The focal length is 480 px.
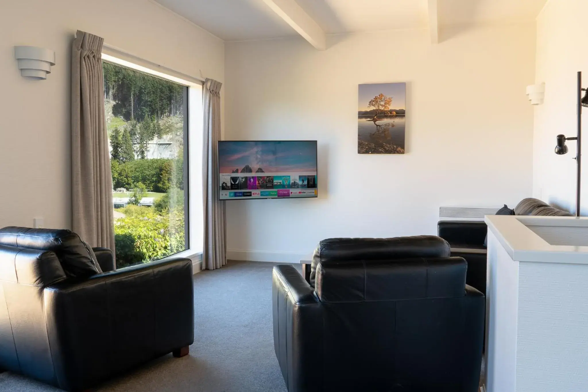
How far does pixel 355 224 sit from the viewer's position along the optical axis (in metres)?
5.96

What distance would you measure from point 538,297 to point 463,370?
1119mm

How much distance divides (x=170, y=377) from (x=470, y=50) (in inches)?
185

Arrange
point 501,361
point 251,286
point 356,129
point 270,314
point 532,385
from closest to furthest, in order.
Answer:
point 532,385
point 501,361
point 270,314
point 251,286
point 356,129

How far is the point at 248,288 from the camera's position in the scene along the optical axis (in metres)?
4.91

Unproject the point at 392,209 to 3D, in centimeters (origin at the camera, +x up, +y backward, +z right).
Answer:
(-16, -582, 120)

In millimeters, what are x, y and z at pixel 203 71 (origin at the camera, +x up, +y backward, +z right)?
(1491, -5723, -1078)

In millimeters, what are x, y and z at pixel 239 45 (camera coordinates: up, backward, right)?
(1958, -6227, -707)

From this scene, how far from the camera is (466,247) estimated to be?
431 centimetres

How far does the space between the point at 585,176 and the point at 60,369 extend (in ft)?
11.5

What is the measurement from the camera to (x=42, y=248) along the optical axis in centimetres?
256

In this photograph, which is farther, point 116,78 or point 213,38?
point 213,38

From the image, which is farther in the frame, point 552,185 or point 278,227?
point 278,227

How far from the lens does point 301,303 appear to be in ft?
7.39

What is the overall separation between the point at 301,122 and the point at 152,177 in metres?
2.02

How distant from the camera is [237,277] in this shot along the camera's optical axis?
17.6ft

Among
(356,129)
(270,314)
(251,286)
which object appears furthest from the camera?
(356,129)

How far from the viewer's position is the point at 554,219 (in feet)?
7.55

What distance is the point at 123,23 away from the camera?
423cm

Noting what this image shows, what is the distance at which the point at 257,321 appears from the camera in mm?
3883

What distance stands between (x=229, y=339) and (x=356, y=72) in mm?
3681

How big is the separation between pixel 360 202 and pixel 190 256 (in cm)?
215

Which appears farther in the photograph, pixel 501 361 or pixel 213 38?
pixel 213 38
